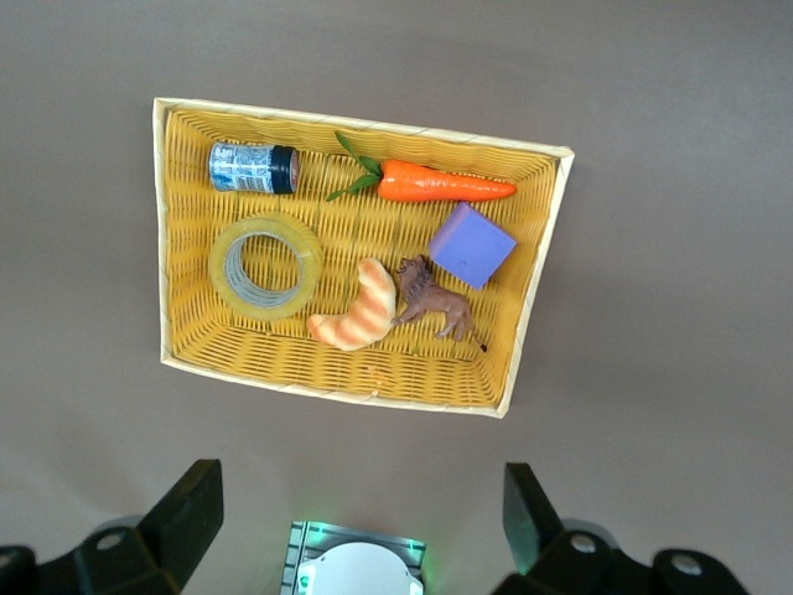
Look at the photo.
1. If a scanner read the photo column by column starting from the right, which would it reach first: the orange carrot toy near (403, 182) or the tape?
the orange carrot toy
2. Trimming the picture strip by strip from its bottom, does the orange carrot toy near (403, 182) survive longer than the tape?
yes
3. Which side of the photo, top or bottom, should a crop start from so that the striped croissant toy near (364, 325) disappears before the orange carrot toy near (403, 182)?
bottom
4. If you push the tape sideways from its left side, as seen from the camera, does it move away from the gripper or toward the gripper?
toward the gripper
